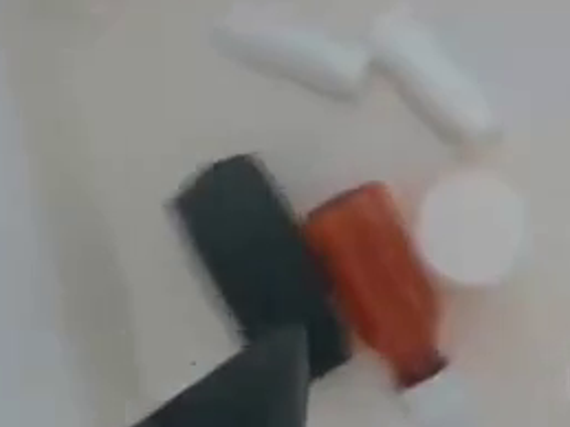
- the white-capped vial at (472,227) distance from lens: 0.266 m
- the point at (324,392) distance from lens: 0.322 m
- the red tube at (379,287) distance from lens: 0.286 m
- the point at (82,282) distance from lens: 0.345 m
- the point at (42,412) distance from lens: 0.340 m
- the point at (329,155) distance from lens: 0.332 m
